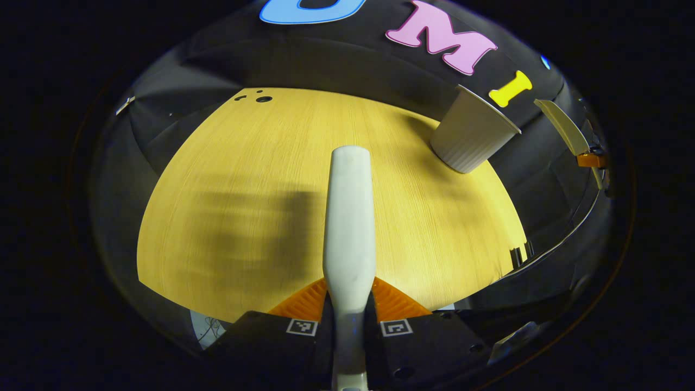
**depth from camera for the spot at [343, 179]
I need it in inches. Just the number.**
5.2

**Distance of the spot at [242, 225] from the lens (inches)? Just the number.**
8.9

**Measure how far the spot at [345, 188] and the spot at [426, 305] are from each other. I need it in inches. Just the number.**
10.5

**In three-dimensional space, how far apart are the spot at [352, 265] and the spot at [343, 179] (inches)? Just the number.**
2.8

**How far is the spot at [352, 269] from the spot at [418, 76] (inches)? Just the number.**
25.5

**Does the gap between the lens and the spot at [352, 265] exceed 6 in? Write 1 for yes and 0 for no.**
0

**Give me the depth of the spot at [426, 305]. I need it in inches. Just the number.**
8.5

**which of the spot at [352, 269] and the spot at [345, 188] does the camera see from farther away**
spot at [345, 188]

